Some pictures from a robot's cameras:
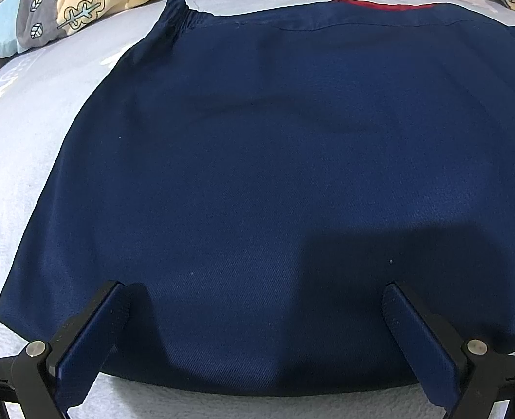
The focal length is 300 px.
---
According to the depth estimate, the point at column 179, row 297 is 5 in from the camera.
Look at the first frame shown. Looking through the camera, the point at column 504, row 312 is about 4 in away.
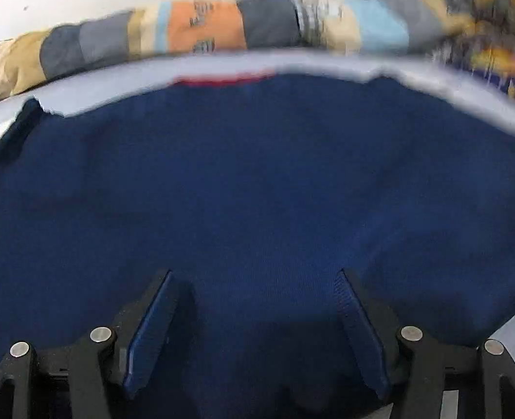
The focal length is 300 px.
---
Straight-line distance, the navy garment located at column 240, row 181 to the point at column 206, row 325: 4 in.
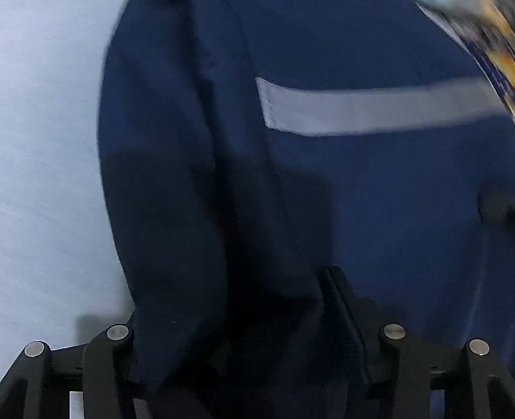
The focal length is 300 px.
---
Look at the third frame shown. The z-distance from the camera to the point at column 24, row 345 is 3 in.
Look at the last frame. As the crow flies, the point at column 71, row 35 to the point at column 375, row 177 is 9 in.
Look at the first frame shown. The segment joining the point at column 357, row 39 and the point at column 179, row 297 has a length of 9 in.
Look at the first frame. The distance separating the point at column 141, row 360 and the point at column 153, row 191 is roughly 3 in.
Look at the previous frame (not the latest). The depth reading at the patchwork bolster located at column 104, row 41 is 20 in.
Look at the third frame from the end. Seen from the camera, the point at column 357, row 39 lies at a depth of 8 in.
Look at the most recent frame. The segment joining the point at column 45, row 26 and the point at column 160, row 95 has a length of 6 in.
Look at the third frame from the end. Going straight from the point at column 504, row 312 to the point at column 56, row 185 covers 10 in.
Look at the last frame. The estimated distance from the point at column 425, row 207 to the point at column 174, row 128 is 5 in.
